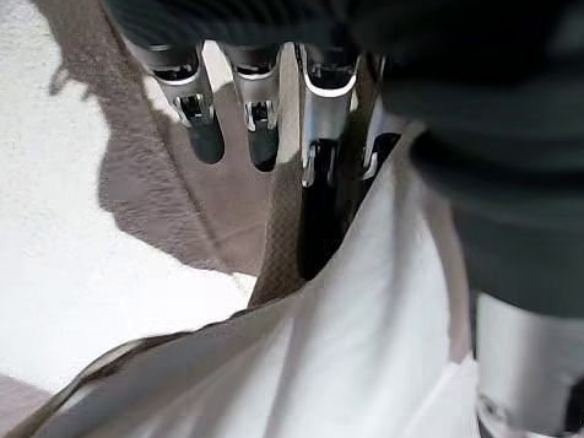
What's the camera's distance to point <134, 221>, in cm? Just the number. 42.4
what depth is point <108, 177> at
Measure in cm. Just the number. 38.7
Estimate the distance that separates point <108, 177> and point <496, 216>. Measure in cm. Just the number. 39.3
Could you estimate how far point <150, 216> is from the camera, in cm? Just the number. 42.3
